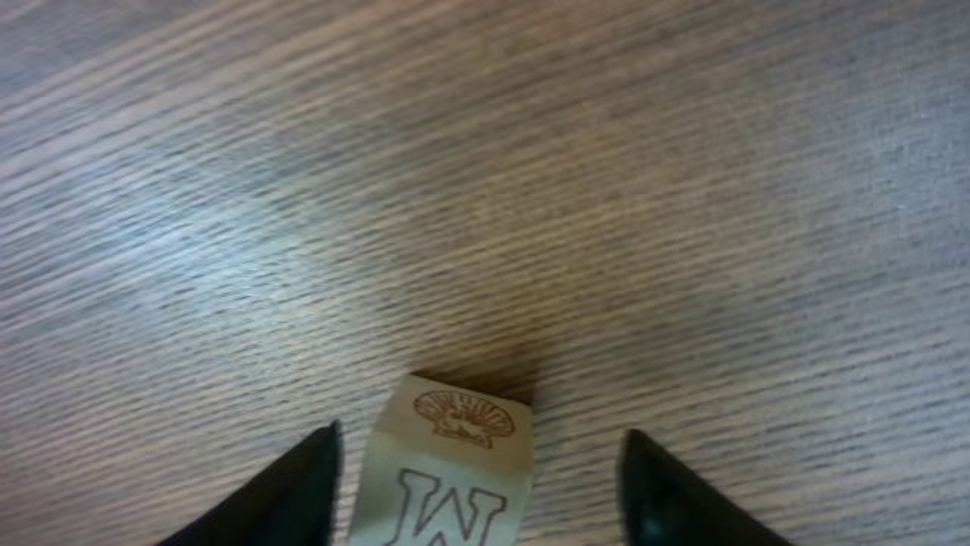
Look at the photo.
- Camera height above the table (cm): 11
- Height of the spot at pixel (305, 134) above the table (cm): 0
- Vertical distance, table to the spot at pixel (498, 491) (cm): 3
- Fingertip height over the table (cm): 2
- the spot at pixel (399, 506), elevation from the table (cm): 3
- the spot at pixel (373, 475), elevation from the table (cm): 3
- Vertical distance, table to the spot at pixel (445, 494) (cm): 3
